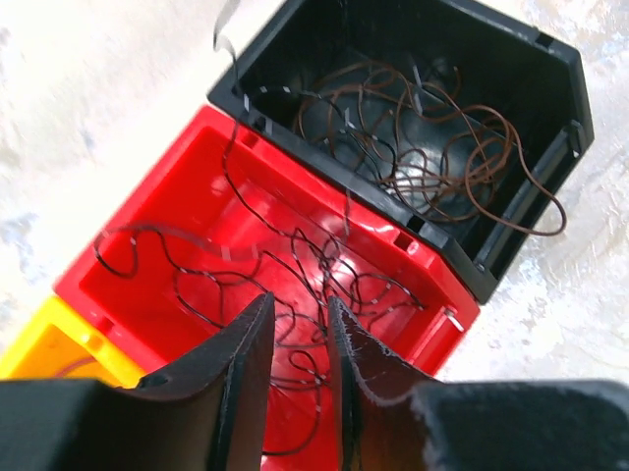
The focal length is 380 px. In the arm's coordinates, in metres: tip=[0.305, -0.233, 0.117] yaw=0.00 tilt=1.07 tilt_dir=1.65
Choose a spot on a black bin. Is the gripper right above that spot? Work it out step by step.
Black bin: pixel (516, 69)
Where the gripper would land: (326, 311)
Offset right in the image ≈ 0.107 m
Offset up in the image ≈ 0.122 m
Image right, in the arm's axes = (cos(yaw), sin(yaw)) = (cos(0.00), sin(0.00)) = (1.000, 0.000)
Image up, in the arm's axes = (-sin(yaw), cos(yaw)) = (0.000, 1.000)
Move = offset right * image right + offset up * image up = 0.107 * (1.000, 0.000) + 0.122 * (0.000, 1.000) = (0.107, 0.122) m
Goal = tip + move = (0.305, -0.233) + (0.107, 0.122) = (0.412, -0.111) m
Distance to move = sqrt(0.107^2 + 0.122^2) = 0.162 m
Lined up (within 0.02 m)? 0.162 >= 0.02, so no
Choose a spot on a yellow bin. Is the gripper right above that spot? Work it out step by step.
Yellow bin: pixel (57, 345)
Where the gripper would land: (326, 311)
Offset right in the image ≈ -0.129 m
Offset up in the image ≈ -0.019 m
Image right, in the arm's axes = (cos(yaw), sin(yaw)) = (cos(0.00), sin(0.00)) = (1.000, 0.000)
Image up, in the arm's axes = (-sin(yaw), cos(yaw)) = (0.000, 1.000)
Move = offset right * image right + offset up * image up = -0.129 * (1.000, 0.000) + (-0.019) * (0.000, 1.000) = (-0.129, -0.019) m
Goal = tip + move = (0.305, -0.233) + (-0.129, -0.019) = (0.176, -0.252) m
Distance to move = sqrt((-0.129)^2 + (-0.019)^2) = 0.130 m
Lined up (within 0.02 m)? 0.130 >= 0.02, so no
